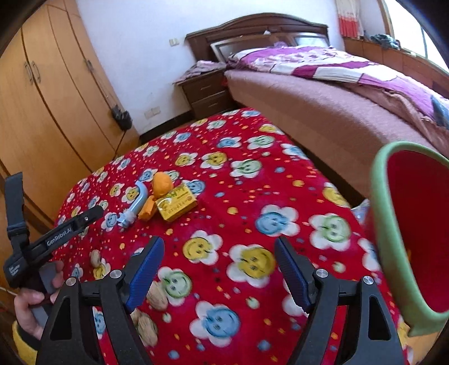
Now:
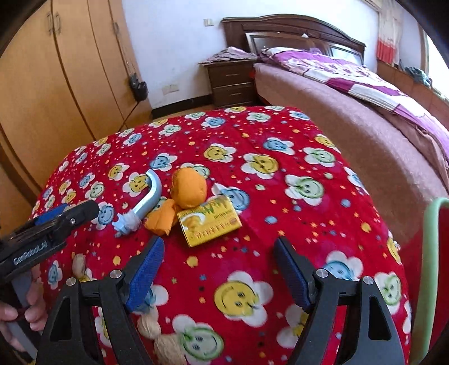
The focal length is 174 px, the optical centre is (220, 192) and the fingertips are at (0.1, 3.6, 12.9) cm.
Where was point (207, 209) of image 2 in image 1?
[172, 194]
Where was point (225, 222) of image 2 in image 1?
[184, 199]
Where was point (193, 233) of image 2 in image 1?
[166, 211]
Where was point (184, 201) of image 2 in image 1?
[157, 192]
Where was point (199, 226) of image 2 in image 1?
[168, 205]
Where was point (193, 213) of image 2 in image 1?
[164, 199]
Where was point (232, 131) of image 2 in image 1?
[195, 141]
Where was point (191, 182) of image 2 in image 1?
[158, 178]
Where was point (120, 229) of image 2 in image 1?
[122, 223]
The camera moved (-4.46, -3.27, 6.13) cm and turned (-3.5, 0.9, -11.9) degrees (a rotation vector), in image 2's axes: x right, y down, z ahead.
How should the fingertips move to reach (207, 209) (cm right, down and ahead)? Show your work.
In image 1: (172, 194)
Lens distortion: small
Without the rotation = (172, 194) rotated by (3.5, -0.9, 11.9) degrees = (171, 173)
Shift in x = 171 - 207 = -36 px
Pixels from centre = 171 - 220 = -49 px
Depth = (focal length * move right - pixels from centre * move ahead) / shift = (174 * (-4.46) - (-49) * 6.13) / (-36) = (-776.04 - (-300.37)) / (-36) = -475.67 / (-36) = 13.2 cm
Right of the camera = (x - centre x) * depth / focal length = (207 - 220) * 13.2 / 174 = -1.0 cm
Down from the camera = (y - centre y) * depth / focal length = (209 - 192) * 13.2 / 174 = 1.3 cm
From the fingertips = (right, down, depth) - fingertips = (-1.0, 1.3, 13.2) - (0.1, 3.6, 12.9) = (-1.1, -2.3, 0.3) cm
Between the fingers? no
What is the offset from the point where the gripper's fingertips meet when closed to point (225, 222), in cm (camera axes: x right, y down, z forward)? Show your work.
In image 1: (184, 199)
Lens distortion: small
Without the rotation = (184, 199) rotated by (3.5, -0.9, 11.9) degrees = (182, 181)
Shift in x = 182 - 225 = -43 px
Pixels from centre = 182 - 220 = -38 px
Depth = (focal length * move right - pixels from centre * move ahead) / shift = (174 * (-4.46) - (-38) * 6.13) / (-43) = (-776.04 - (-232.94)) / (-43) = -543.1 / (-43) = 12.6 cm
Right of the camera = (x - centre x) * depth / focal length = (225 - 220) * 12.6 / 174 = 0.4 cm
Down from the camera = (y - centre y) * depth / focal length = (222 - 192) * 12.6 / 174 = 2.2 cm
From the fingertips = (right, down, depth) - fingertips = (0.4, 2.2, 12.6) - (0.1, 3.6, 12.9) = (0.3, -1.4, -0.3) cm
Between the fingers? maybe
